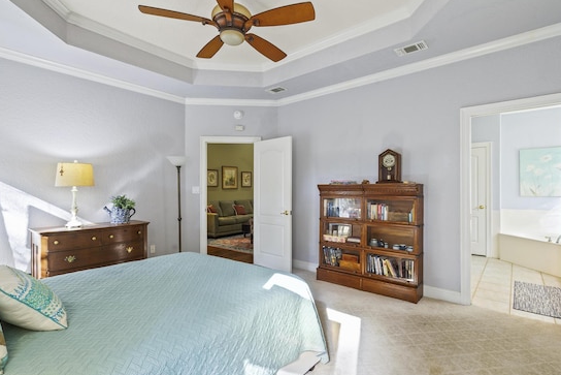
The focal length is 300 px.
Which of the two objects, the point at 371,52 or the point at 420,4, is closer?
the point at 420,4

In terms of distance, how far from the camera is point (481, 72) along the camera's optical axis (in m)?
3.07

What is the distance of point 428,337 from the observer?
2526 mm

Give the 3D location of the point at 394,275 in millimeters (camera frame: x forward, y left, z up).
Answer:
(3466, -1334, -1019)

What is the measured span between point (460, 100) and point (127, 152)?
166 inches

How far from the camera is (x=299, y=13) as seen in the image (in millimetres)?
2109

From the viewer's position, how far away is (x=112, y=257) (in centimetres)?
349

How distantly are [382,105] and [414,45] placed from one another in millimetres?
912

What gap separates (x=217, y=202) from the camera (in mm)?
8221

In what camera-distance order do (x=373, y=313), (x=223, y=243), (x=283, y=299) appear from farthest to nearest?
(x=223, y=243) > (x=373, y=313) > (x=283, y=299)

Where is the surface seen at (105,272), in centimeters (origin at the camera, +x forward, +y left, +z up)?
(219, 125, -60)

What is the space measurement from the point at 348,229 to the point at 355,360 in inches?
74.9

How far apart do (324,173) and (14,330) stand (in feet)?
12.1

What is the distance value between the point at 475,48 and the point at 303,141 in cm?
246

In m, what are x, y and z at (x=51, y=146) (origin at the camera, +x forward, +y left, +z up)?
(3.46, 2.60, 0.47)

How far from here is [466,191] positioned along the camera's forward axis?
3173 mm

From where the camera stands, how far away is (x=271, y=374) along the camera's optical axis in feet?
5.62

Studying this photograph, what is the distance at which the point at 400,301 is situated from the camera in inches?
130

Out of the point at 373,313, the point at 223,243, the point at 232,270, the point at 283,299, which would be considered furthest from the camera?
the point at 223,243

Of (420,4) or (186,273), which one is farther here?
(420,4)

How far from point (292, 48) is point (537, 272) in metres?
4.79

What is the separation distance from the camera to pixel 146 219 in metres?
4.38

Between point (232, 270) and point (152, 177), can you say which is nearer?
point (232, 270)
